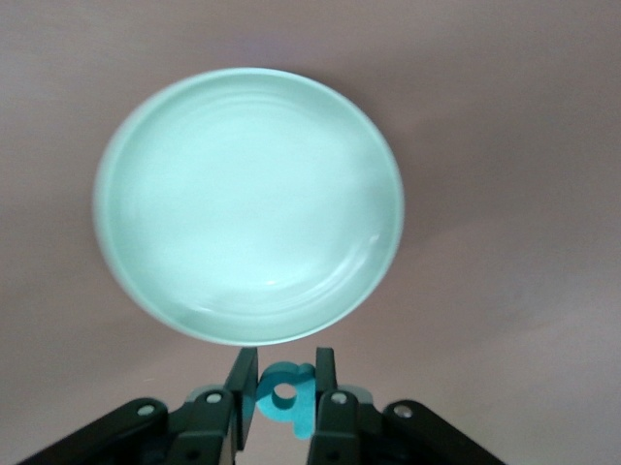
What distance is there between point x=24, y=99 and point x=297, y=387?
A: 0.117 m
B: 0.228 m
B
For this photo, is point x=325, y=419 or point x=297, y=387 closer to the camera?
A: point x=297, y=387
B: point x=325, y=419
B
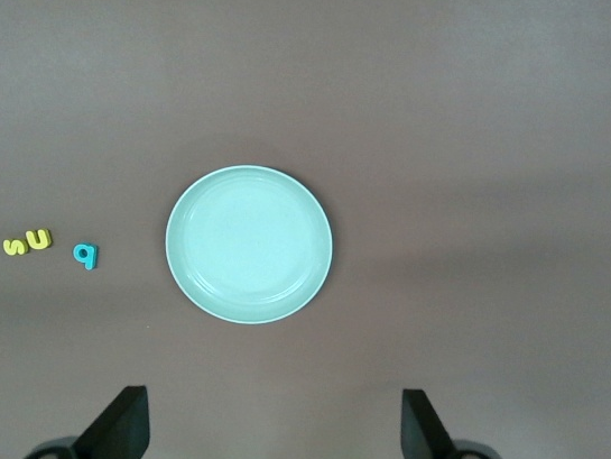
What distance is there between point x=536, y=225 and point x=472, y=221?
A: 0.682 m
B: 0.338 m
C: 0.083 m
D: 0.167 m
C
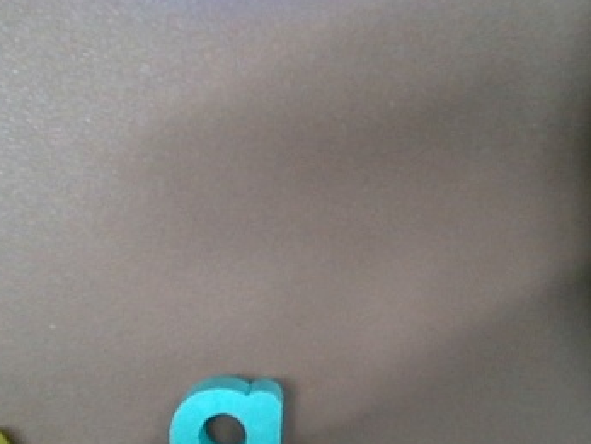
What distance is there between point x=365, y=4 and point x=581, y=358?
A: 0.091 m
B: 0.182 m
A
